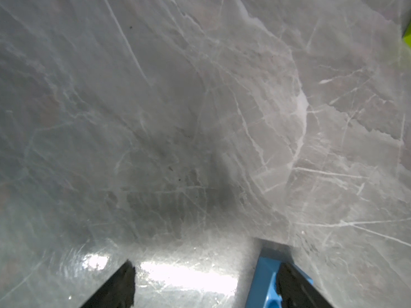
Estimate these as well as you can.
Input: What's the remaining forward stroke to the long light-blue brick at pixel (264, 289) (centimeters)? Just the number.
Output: 1.2
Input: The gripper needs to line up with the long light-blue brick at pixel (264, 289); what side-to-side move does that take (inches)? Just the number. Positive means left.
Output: -1.4
